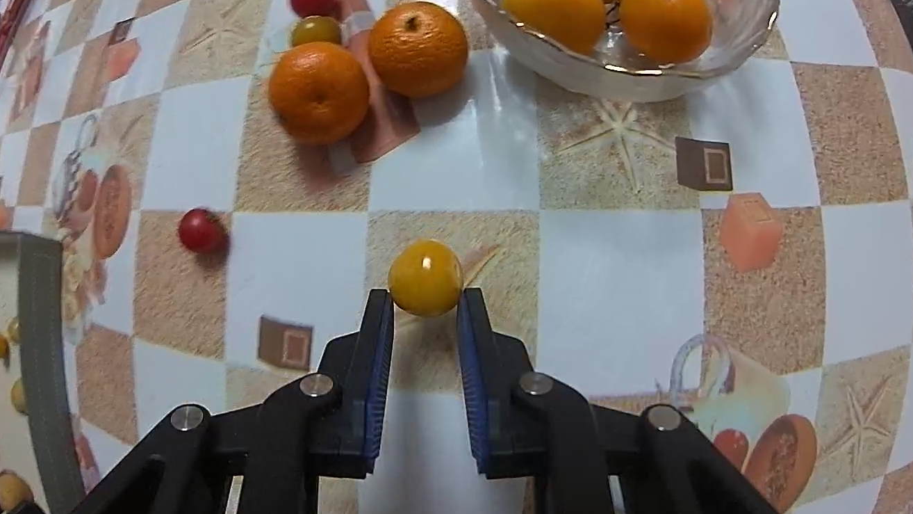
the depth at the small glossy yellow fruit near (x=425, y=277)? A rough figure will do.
I'd say 12 centimeters.
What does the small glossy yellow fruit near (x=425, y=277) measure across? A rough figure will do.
Something like 2 centimeters.
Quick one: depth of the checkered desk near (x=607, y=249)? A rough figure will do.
I'd say 14 centimeters.
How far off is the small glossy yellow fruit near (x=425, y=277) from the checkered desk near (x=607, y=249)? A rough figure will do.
About 7 centimeters, straight-line.
